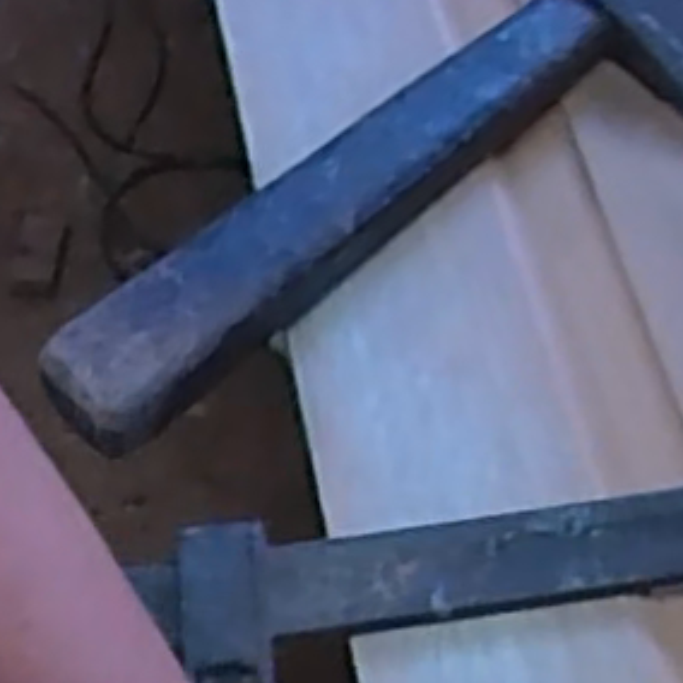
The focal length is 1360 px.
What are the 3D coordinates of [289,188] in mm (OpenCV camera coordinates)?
(-19, -56, 497)

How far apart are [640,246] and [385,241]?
0.101 m

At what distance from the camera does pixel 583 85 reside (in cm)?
55.7

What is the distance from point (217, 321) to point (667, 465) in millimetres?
159

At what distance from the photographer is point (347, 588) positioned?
0.437 metres

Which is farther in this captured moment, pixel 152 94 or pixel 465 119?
pixel 152 94

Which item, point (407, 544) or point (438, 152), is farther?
point (438, 152)

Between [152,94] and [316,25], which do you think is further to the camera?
[152,94]

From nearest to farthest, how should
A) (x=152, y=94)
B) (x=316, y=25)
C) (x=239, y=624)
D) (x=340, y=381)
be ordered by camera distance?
(x=239, y=624), (x=340, y=381), (x=316, y=25), (x=152, y=94)

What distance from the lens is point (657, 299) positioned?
1.701 ft

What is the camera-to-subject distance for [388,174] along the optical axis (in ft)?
1.632

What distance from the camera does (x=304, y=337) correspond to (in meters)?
0.497

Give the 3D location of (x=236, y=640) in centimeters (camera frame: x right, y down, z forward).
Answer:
(-3.3, 9.3, 43.0)

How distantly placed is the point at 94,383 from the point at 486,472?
5.30 inches

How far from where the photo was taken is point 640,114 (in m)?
0.553

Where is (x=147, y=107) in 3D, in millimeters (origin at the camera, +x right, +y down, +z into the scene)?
(-220, -267, 1532)

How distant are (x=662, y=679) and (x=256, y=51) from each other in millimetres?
295

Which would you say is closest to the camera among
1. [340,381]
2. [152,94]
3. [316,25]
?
[340,381]

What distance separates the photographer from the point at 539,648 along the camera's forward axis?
1.427 feet

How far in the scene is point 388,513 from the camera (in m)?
0.455

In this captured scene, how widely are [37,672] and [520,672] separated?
7.03 inches

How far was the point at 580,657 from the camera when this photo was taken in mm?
433

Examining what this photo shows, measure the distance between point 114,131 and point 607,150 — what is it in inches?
40.47
